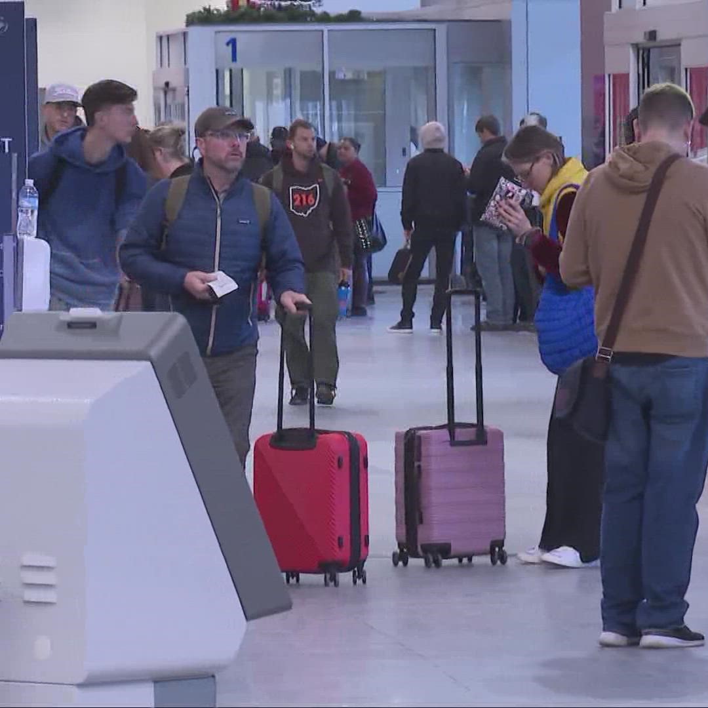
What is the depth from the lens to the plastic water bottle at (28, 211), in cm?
1612.5
